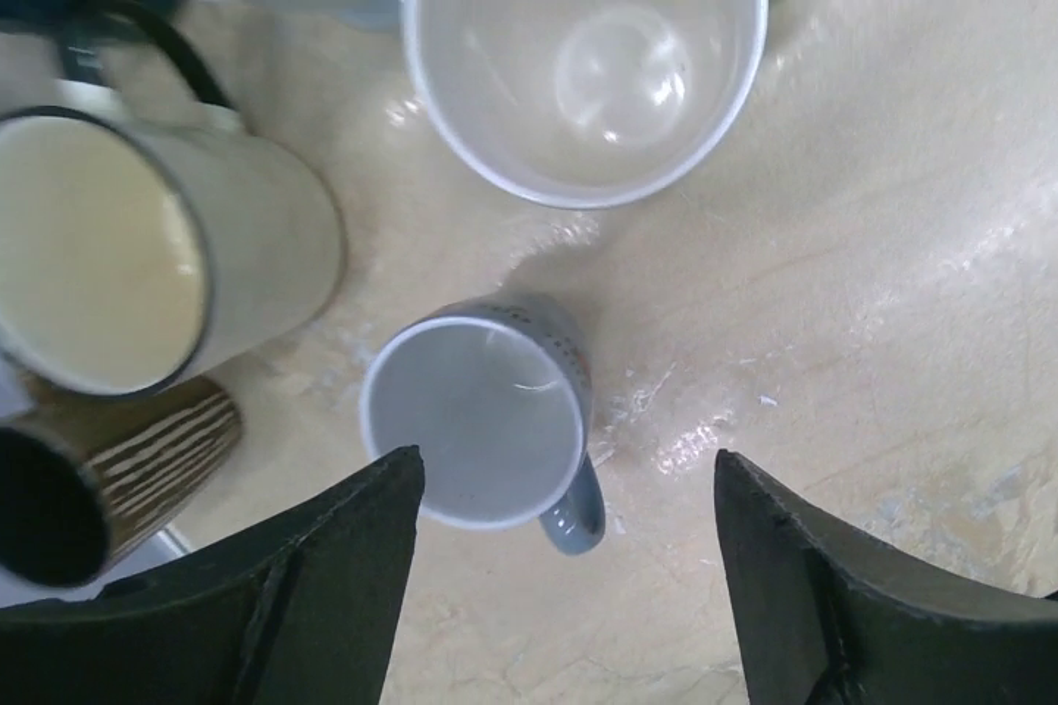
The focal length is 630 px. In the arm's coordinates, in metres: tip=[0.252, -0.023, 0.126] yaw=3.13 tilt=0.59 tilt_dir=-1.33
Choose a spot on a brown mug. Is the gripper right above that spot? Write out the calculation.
Brown mug: at (87, 469)
Spot straight below the gripper: (629, 339)
Error right in the picture ≈ -0.175 m
Error up in the picture ≈ -0.032 m
Picture right, in the arm's axes = (cos(yaw), sin(yaw)) = (cos(3.13), sin(3.13)) = (-1.000, 0.012)
Picture up, in the arm's axes = (-sin(yaw), cos(yaw)) = (-0.012, -1.000)
Move = error right * picture right + error up * picture up = -0.175 * (-1.000, 0.012) + (-0.032) * (-0.012, -1.000) = (0.175, 0.030) m
Goal = tip + move = (0.252, -0.023) + (0.175, 0.030) = (0.427, 0.007) m
Distance to move = sqrt(0.175^2 + 0.030^2) = 0.178 m
Lined up (within 0.02 m)? 0.178 >= 0.02, so no
